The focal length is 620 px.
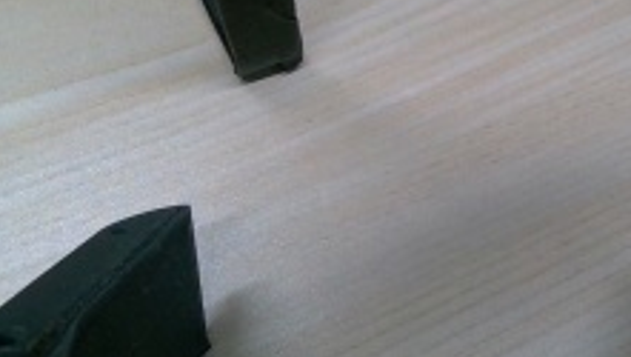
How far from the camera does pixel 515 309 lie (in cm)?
12.4

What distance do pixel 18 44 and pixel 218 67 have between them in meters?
0.051

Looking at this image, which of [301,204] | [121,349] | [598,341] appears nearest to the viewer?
[121,349]

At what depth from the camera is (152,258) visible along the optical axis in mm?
88

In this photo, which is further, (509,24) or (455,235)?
(509,24)

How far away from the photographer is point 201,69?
164 millimetres

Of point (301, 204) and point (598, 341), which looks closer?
point (598, 341)

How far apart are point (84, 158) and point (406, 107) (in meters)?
0.076

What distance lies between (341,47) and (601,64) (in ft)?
0.228

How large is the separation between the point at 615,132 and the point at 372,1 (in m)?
0.075

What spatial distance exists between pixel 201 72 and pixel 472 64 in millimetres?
69

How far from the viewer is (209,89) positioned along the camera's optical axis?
0.161m

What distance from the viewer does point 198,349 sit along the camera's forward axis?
0.121m

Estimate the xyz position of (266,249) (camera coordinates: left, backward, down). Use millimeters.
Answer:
(10, -136, 15)

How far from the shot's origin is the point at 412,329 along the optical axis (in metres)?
0.124

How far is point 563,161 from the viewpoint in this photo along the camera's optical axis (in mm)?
142

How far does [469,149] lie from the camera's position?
0.478ft

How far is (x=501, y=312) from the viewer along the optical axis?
12.5cm

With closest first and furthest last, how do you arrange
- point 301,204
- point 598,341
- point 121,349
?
point 121,349 < point 598,341 < point 301,204

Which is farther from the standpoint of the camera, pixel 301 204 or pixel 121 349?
pixel 301 204

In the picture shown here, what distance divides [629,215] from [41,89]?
0.144 m

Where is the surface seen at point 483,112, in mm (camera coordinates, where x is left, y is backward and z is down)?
(-42, -151, -16)

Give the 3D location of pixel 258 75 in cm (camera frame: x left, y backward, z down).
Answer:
(1.4, -16.2, -2.6)
